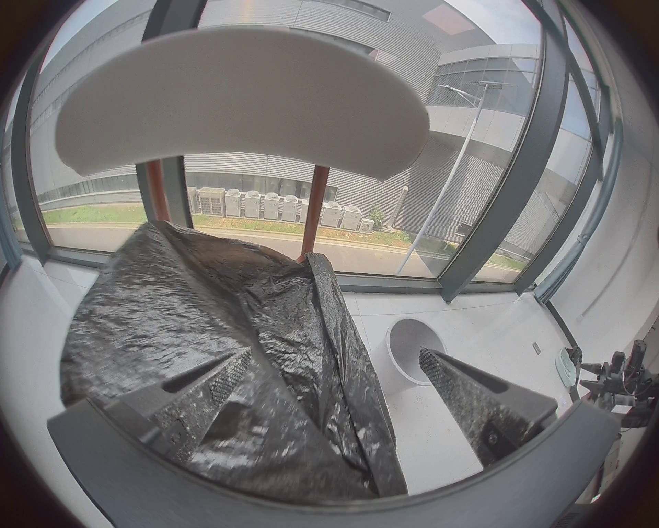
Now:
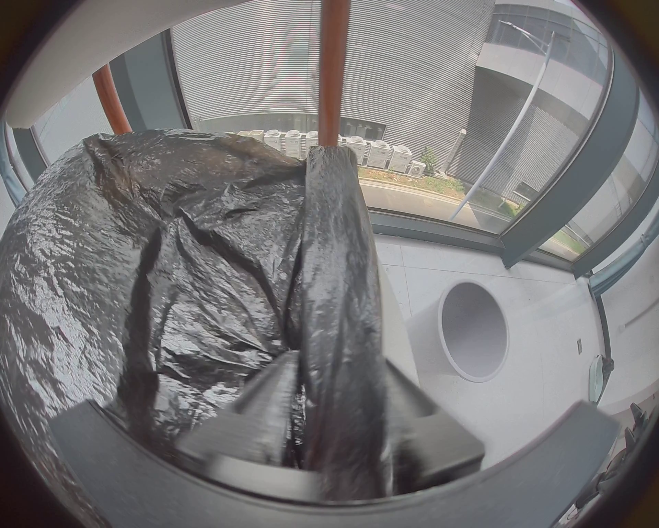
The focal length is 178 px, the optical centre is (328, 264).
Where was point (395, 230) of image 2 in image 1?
[350, 288]
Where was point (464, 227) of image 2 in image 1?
[406, 277]
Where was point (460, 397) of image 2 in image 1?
[426, 410]
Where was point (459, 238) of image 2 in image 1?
[401, 288]
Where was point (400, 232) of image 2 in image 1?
[354, 289]
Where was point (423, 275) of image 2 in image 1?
[376, 320]
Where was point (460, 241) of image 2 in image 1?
[402, 290]
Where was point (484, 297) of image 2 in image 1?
[420, 328]
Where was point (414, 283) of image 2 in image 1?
[370, 327]
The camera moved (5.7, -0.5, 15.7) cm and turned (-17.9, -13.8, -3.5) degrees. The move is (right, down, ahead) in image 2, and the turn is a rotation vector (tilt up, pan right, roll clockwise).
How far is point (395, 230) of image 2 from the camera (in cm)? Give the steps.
Match in image 1: (350, 288)
Lens distortion: small
Corrected for the turn = (350, 288) rotated by (17.9, 13.8, 3.5) degrees = (397, 234)
Parallax in y = 234 - 230 = 4 px, too small to triangulate
Depth by eye ≈ 59.3 cm
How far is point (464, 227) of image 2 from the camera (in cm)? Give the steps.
Match in image 1: (406, 277)
Lens distortion: too large to triangulate
Depth by eye ≈ 63.2 cm
